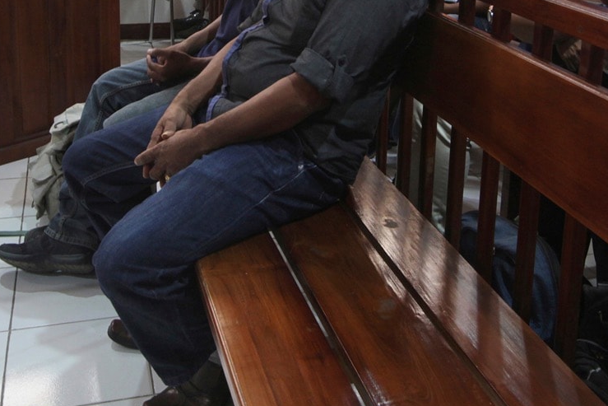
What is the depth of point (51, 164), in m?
2.656
